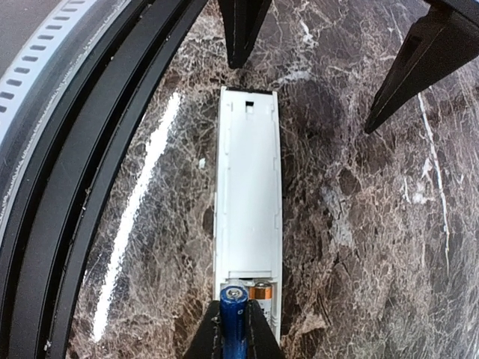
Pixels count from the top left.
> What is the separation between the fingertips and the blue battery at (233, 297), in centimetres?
Roughly 1.5 centimetres
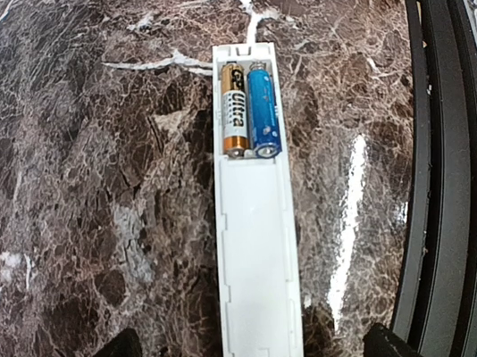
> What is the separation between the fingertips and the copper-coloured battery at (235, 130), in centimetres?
Roughly 8.0 centimetres
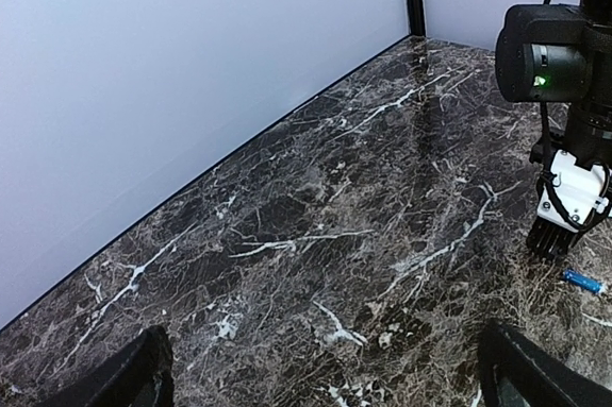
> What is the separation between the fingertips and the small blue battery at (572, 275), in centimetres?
Roughly 31.7 centimetres
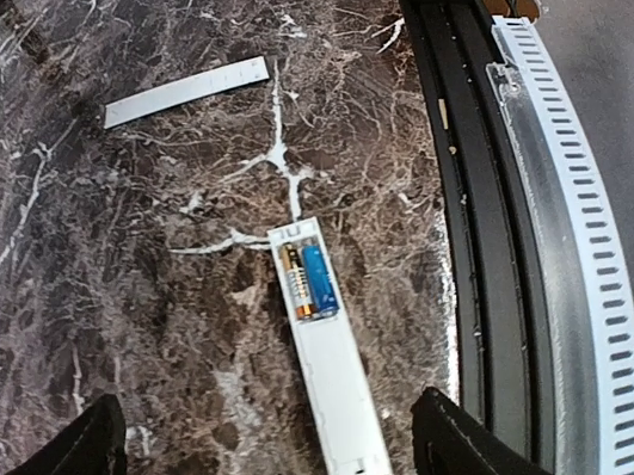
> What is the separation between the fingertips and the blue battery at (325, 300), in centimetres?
Roughly 11.6 centimetres
